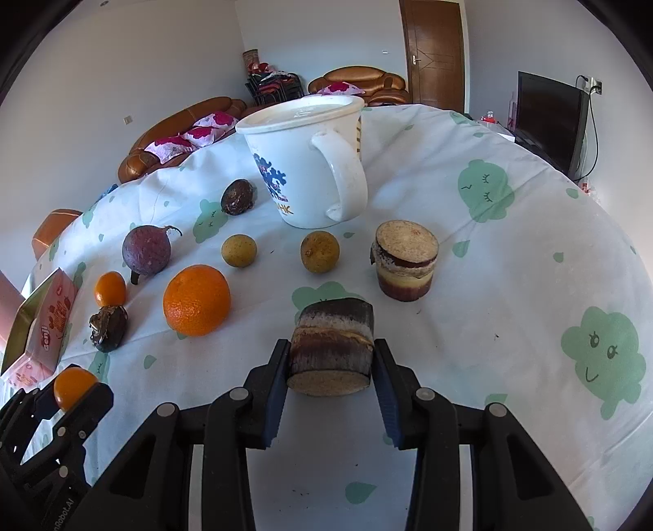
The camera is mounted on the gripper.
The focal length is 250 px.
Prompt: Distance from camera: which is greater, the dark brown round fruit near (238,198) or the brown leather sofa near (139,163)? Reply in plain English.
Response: The brown leather sofa is further away.

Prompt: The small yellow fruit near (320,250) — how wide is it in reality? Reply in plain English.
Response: My estimate is 2.5 cm.

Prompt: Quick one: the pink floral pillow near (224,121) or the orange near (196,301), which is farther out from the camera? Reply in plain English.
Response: The farther one is the pink floral pillow.

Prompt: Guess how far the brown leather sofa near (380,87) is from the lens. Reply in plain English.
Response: It's roughly 253.6 cm from the lens.

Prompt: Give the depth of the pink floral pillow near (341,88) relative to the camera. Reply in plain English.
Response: Around 252.5 cm.

